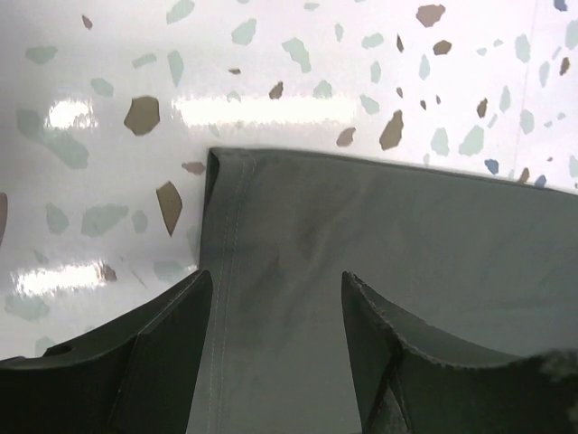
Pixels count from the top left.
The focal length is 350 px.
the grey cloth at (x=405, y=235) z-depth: 0.24 m
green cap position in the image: No green cap in view
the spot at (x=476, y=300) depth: 0.28 m
